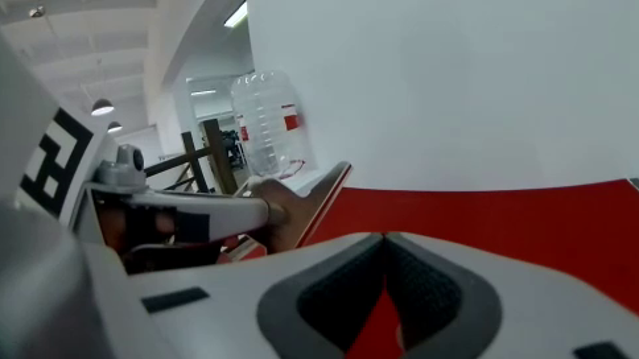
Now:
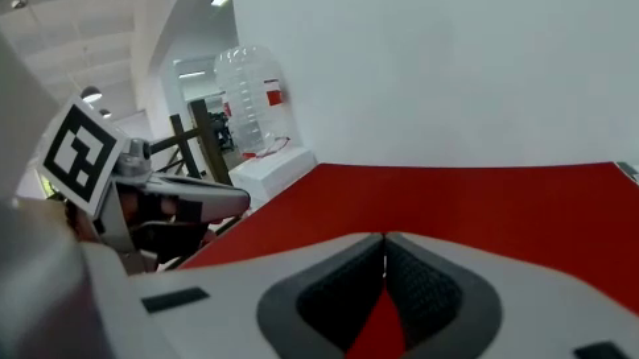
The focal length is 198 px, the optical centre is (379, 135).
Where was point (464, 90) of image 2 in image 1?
[479, 115]
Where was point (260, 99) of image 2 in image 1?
[278, 124]
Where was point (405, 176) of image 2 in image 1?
[423, 200]
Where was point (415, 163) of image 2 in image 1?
[431, 186]
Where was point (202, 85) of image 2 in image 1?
[214, 103]
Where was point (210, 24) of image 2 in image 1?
[223, 45]
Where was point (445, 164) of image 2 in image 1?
[461, 187]
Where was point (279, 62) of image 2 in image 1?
[295, 87]
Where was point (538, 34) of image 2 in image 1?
[549, 59]
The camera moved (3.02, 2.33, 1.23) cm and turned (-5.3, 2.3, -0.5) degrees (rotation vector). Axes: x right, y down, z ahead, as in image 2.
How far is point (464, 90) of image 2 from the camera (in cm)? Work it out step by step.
In image 1: (479, 115)
Lens distortion: too large to triangulate
Depth by eye: about 57.2 cm
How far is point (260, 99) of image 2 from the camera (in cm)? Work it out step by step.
In image 1: (278, 124)
Lens distortion: too large to triangulate
Depth by eye: about 71.2 cm
